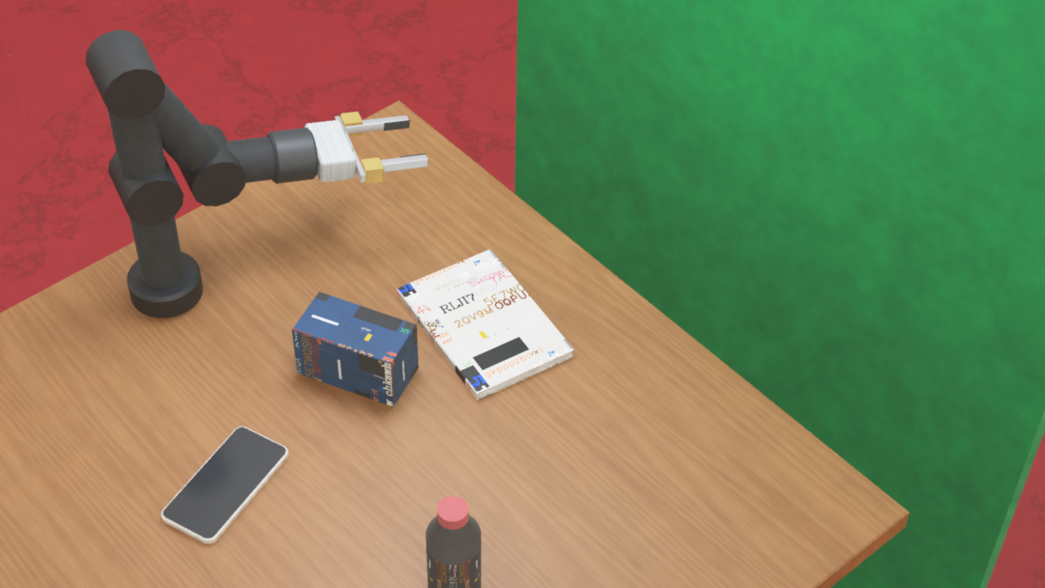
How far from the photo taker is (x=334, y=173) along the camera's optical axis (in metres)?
1.980

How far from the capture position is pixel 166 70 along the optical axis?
11.225ft

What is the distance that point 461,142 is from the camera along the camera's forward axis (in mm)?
3291

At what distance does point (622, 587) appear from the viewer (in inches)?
69.40

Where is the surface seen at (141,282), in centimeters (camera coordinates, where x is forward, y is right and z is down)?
(199.4, -43.4, -1.3)

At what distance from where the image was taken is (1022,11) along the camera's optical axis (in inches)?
65.66

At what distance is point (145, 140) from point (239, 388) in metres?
0.296

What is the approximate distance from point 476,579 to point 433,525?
8.2cm

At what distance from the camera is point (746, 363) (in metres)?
2.333

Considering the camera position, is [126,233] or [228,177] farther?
[126,233]

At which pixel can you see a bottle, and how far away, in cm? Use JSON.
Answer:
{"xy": [453, 546], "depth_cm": 167.0}

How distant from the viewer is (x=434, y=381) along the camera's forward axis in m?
1.945

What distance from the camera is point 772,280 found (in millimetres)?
2196

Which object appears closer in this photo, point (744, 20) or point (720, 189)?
point (744, 20)

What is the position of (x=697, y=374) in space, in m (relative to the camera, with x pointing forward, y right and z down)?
(1.958, 0.196, 0.090)

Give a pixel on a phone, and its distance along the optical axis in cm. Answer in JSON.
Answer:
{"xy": [224, 485], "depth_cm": 183.3}

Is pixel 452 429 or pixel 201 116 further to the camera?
pixel 201 116

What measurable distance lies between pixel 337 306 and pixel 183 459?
234 mm

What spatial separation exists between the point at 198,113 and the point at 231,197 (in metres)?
1.424
